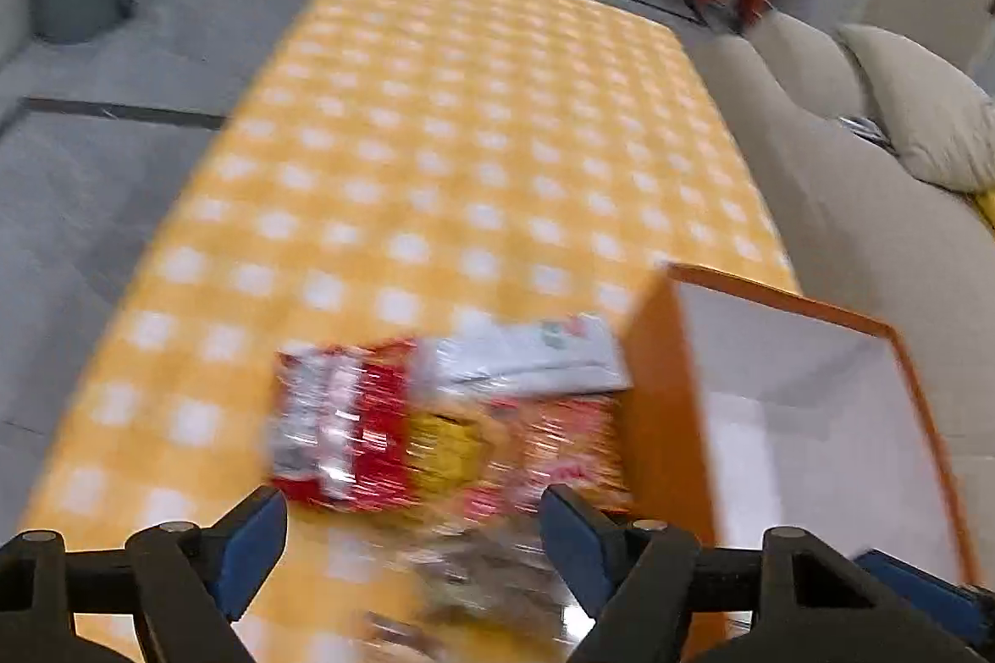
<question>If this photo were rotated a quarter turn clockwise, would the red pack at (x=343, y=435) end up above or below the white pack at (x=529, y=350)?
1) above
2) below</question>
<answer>1</answer>
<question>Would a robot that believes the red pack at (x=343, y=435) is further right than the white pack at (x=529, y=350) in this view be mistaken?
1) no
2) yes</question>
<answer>2</answer>
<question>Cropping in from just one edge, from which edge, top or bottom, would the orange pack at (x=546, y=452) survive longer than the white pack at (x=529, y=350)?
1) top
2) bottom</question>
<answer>1</answer>
